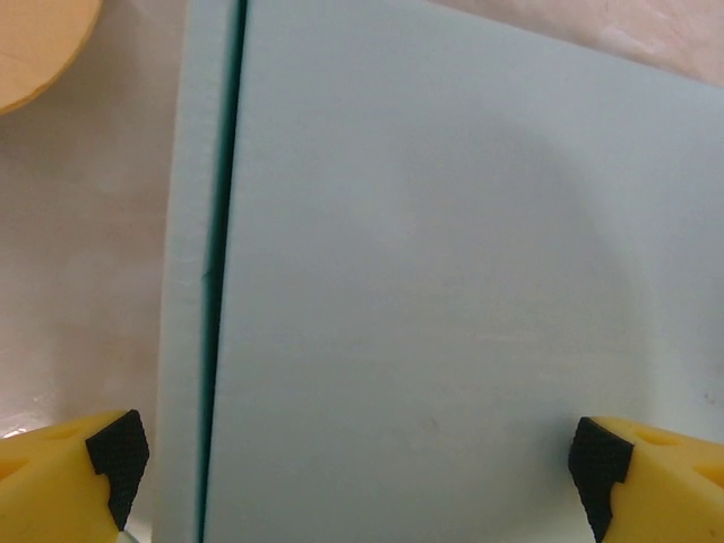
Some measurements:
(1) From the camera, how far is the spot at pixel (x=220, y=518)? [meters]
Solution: 0.076 m
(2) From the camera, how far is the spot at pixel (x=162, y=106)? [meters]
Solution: 0.105 m
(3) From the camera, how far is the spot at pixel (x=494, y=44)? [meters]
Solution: 0.085 m
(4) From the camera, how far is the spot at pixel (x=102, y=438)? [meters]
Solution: 0.079 m
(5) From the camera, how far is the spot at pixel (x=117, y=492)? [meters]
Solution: 0.084 m
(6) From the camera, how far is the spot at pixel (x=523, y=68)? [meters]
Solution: 0.087 m
